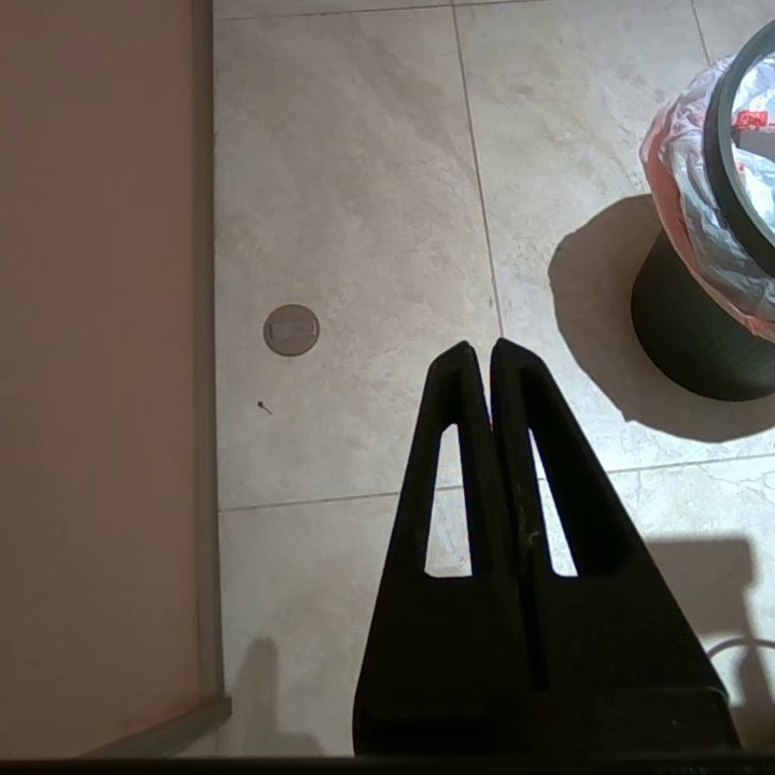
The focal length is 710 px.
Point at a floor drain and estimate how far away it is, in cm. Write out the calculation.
Position in the image: (289, 326)
Edge pixels: (264, 329), (319, 329)
Size in the image = 319 - 264 = 55 px
Real size ≈ 5.8 cm
Distance = focal length × real size / size in the image = 710 × 5.8 / 55 = 74.9 cm
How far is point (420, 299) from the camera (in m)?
0.748
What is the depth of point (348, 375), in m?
0.722
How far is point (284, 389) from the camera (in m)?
0.721
